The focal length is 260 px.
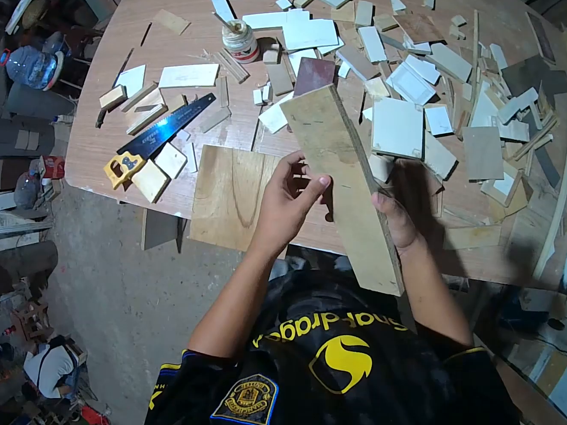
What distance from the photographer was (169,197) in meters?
0.72

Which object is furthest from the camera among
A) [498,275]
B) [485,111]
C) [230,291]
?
[498,275]

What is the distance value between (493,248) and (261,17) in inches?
38.96

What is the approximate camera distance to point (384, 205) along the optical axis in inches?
12.14

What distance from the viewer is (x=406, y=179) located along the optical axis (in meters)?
0.63

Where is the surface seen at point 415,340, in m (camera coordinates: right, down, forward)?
(0.172, 0.171, 0.287)

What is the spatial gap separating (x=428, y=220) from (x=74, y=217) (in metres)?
2.38

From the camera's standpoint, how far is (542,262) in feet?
1.83

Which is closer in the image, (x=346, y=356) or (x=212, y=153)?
(x=346, y=356)

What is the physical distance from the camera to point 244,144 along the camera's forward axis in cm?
68.3

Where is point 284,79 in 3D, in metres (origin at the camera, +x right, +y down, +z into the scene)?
(-0.001, -0.351, 0.637)

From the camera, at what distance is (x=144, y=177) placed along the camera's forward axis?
705 millimetres

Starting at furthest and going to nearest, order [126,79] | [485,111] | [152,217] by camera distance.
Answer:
[152,217] → [126,79] → [485,111]

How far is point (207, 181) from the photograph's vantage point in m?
0.69

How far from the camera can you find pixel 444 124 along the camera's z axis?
58.1 cm

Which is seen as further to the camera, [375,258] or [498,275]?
[498,275]

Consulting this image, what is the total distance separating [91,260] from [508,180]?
2.48m

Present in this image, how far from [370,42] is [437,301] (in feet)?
2.18

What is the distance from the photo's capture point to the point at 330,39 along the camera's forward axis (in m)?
0.61

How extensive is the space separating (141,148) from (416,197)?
0.79 meters

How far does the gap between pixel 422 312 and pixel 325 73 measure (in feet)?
1.95

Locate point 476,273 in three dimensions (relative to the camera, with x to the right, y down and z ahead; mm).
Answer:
(602, 192, 648)

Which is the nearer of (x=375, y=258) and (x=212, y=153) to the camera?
(x=375, y=258)
